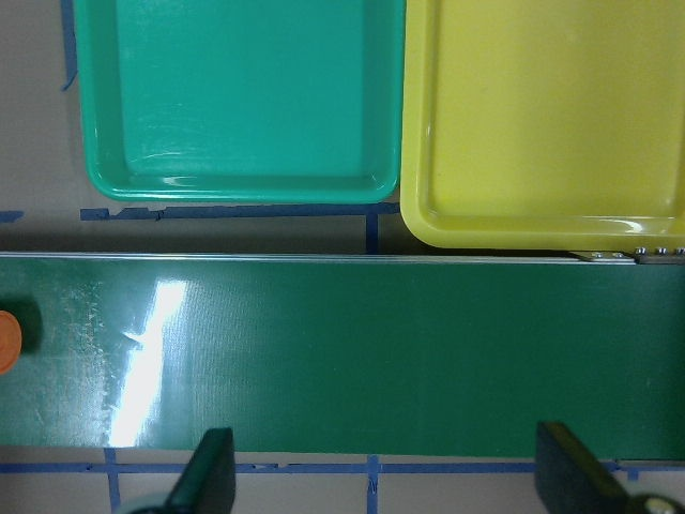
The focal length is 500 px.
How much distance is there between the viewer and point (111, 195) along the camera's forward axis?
0.40 metres

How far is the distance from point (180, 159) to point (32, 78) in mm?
138

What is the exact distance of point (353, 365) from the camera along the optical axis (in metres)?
0.36

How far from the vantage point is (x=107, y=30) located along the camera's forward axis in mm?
390

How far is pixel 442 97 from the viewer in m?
0.40

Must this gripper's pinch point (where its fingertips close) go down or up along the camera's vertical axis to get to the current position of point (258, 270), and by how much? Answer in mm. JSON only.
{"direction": "up", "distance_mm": 48}

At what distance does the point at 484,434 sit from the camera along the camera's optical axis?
1.214ft

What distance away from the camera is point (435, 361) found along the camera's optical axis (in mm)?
362

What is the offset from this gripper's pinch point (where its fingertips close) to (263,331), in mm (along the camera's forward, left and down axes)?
(203, 71, -3)

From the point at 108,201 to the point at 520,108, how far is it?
34.9cm

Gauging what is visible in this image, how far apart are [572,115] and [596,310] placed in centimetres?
15.7

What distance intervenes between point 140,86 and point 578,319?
1.253 feet

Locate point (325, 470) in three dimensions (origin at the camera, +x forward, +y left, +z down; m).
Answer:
(0.458, 0.017, 0.196)

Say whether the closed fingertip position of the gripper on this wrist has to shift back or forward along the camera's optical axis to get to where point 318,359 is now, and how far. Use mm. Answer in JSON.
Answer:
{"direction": "forward", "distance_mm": 204}

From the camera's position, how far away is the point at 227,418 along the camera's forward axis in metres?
0.37

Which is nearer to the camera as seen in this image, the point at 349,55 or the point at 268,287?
the point at 268,287

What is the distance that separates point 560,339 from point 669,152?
0.18 metres

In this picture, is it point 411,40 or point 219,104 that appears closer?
point 411,40

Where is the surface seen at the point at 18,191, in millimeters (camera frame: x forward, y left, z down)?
(424, 279, -56)

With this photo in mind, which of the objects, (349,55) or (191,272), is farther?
(349,55)

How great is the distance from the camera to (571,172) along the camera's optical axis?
0.41 metres

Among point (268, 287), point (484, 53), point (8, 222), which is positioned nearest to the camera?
point (268, 287)

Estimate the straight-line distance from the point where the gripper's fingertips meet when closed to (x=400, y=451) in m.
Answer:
0.23

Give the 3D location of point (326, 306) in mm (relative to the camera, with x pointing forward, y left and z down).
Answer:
(358, 13, 36)

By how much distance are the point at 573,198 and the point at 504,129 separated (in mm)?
81

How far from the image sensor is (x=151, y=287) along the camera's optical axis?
1.181 feet

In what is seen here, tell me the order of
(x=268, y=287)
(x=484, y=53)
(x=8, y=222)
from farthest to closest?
(x=8, y=222) > (x=484, y=53) > (x=268, y=287)
